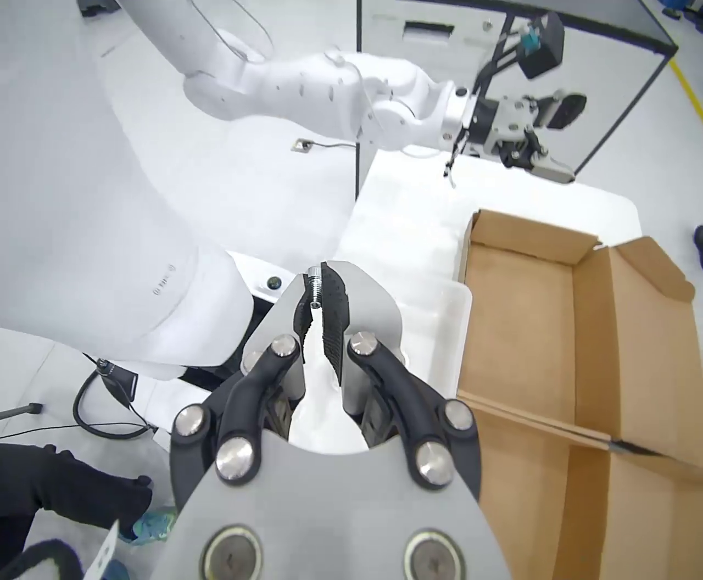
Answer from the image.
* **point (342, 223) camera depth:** 144.7 cm
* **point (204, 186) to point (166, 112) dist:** 100.1 cm
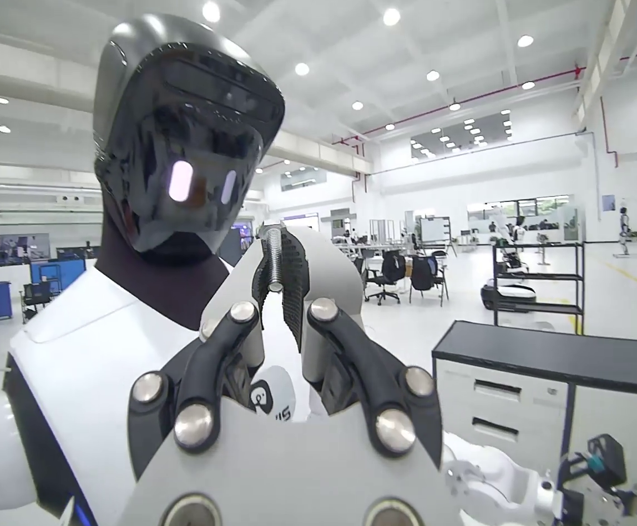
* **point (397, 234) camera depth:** 686.0 cm
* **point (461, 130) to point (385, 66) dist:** 313.2 cm
